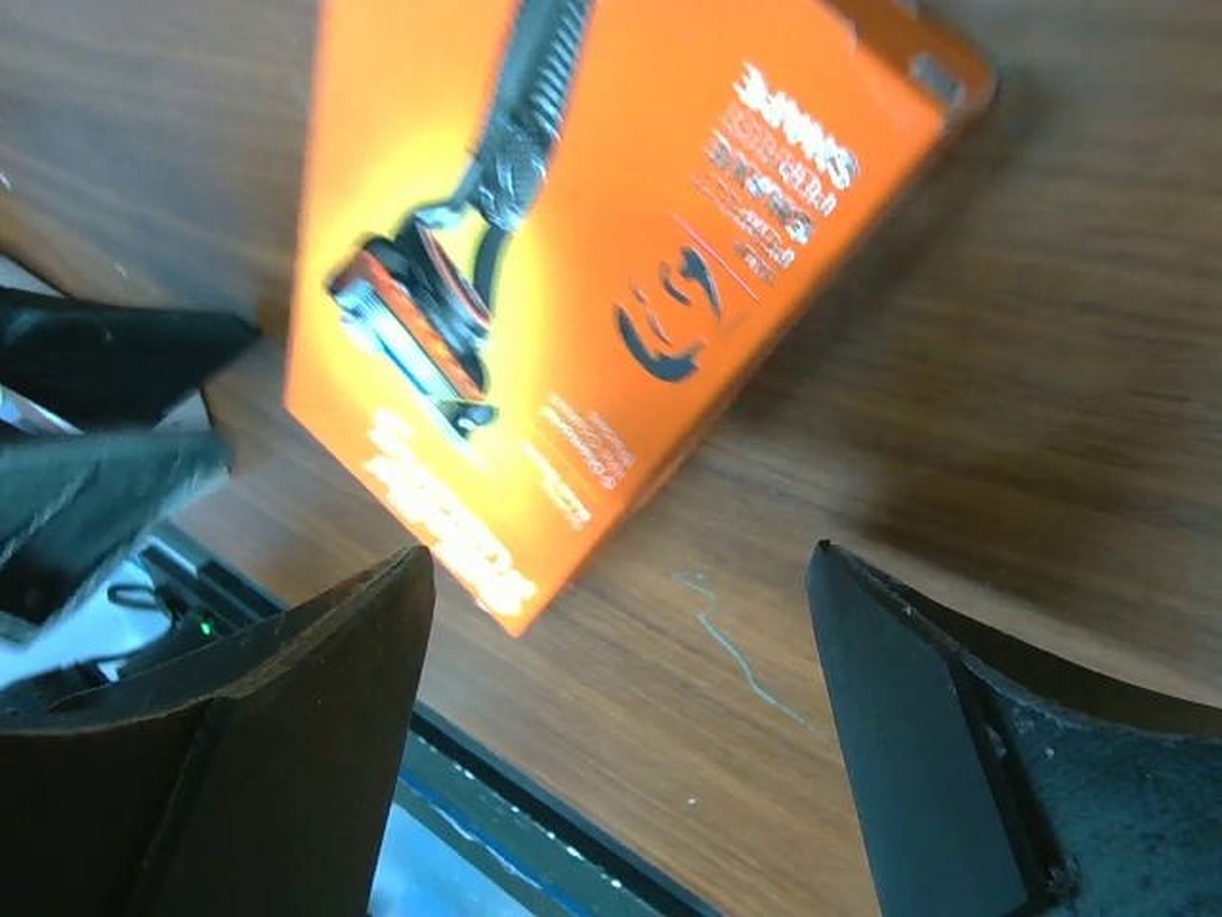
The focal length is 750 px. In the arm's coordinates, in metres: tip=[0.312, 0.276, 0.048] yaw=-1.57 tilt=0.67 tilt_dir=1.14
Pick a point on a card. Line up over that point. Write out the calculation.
Card: pixel (592, 249)
Where the gripper would land: (710, 475)
Gap right in the image ≈ -0.012 m
Gap up in the image ≈ 0.058 m
Image right, in the arm's axes = (cos(yaw), sin(yaw)) = (cos(-1.57), sin(-1.57)) = (0.001, -1.000)
Image up, in the arm's axes = (-sin(yaw), cos(yaw)) = (1.000, 0.001)
Move = gap right × image right + gap up × image up = -0.012 × (0.001, -1.000) + 0.058 × (1.000, 0.001) = (0.058, 0.012) m
New position = tip + move = (0.312, 0.276) + (0.058, 0.012) = (0.370, 0.288) m
Length of the move = √(0.058² + 0.012²) = 0.059 m
Already lined up (within 0.02 m)? 0.059 ≥ 0.02, so no
